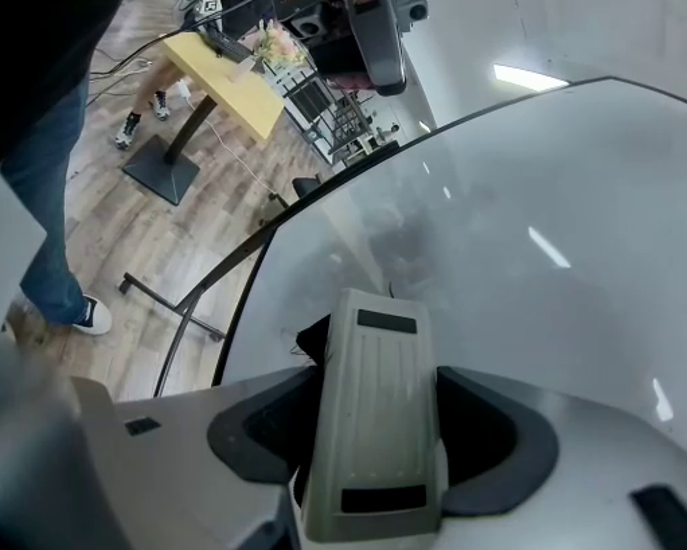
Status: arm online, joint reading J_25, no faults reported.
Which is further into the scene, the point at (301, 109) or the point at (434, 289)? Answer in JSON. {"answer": "point at (301, 109)"}
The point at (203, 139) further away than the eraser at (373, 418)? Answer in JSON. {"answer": true}
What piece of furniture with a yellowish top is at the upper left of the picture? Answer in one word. Table
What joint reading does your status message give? The joint reading is J_25.
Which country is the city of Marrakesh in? Morocco
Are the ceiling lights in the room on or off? The lights are on.
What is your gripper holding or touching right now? It is holding a pale, ribbed block that looks like a whiteboard eraser.
